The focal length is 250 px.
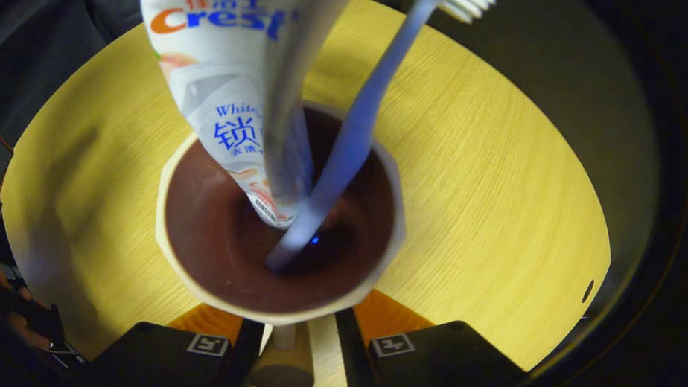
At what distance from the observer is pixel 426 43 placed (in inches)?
9.24

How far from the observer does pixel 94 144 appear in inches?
6.15

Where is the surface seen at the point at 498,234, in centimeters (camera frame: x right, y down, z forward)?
(14.7, 4.6, 18.9)

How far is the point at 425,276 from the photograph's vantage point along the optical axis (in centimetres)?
17.5

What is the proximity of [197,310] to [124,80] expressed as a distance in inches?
13.09

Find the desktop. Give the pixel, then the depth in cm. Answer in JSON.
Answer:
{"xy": [492, 198], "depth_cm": 19.7}

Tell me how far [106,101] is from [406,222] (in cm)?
37.9

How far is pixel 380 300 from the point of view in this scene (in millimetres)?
105

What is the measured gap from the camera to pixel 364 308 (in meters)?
0.099

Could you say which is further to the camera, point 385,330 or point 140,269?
point 140,269

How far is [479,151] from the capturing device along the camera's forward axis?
206 millimetres

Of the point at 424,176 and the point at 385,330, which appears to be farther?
the point at 424,176

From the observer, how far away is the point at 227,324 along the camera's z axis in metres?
0.077

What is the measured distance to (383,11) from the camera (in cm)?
24.6

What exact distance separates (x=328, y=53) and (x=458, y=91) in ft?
0.483

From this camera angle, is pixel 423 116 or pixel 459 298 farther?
pixel 423 116

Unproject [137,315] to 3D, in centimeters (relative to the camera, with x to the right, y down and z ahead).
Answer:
(-17.4, 13.4, 12.8)

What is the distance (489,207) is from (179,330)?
9.40 inches
